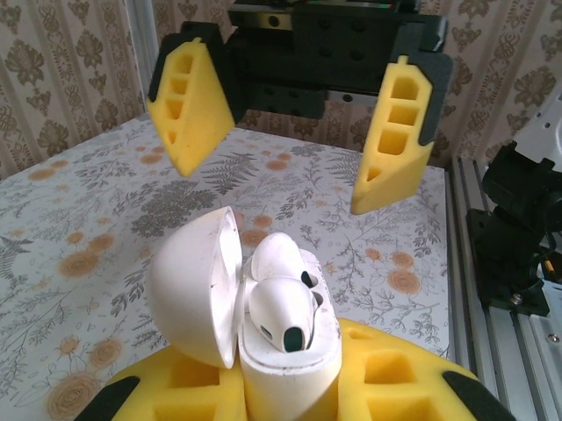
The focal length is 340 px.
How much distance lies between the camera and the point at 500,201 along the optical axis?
1.332 feet

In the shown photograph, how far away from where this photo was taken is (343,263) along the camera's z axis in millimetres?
441

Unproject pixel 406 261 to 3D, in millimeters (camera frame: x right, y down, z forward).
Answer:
(161, 67, 450)

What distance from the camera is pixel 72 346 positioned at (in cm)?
32.9

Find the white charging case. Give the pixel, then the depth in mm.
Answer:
(285, 373), 58 mm

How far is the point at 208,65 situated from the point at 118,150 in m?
0.582

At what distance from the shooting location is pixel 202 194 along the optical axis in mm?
560

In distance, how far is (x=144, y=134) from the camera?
0.740 m

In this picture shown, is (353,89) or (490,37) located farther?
(490,37)

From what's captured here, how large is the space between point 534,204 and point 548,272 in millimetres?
136

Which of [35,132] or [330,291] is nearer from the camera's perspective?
[330,291]

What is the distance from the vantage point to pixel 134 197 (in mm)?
541

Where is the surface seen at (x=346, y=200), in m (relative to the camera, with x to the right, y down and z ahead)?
(0.103, -0.018, 0.565)

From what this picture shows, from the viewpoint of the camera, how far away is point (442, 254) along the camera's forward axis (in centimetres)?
46.5

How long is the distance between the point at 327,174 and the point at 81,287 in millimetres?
425

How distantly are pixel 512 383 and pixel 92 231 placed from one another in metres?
0.521

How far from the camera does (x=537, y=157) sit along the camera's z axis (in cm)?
36.0

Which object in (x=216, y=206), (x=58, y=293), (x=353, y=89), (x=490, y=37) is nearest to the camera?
(x=353, y=89)
